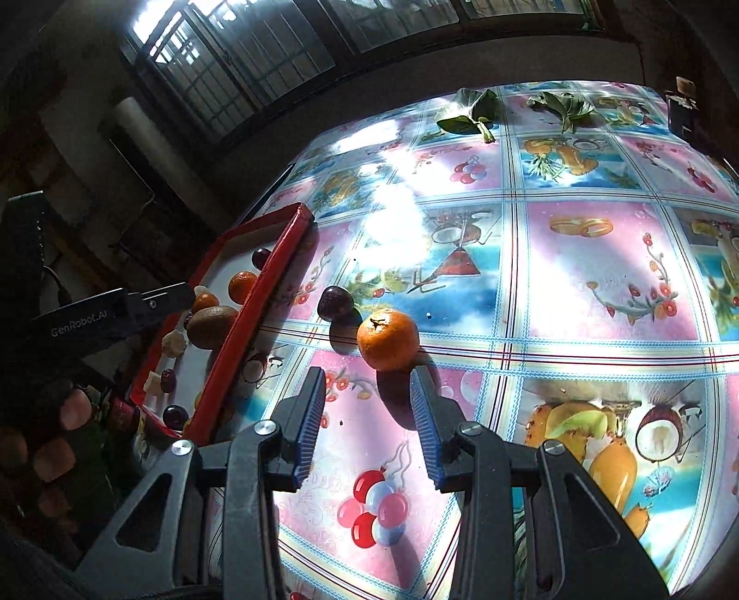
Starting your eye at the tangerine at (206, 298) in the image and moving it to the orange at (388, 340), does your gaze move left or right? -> right
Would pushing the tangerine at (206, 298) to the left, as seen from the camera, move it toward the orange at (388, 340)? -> no
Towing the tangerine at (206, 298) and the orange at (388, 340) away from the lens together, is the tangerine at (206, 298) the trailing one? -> no
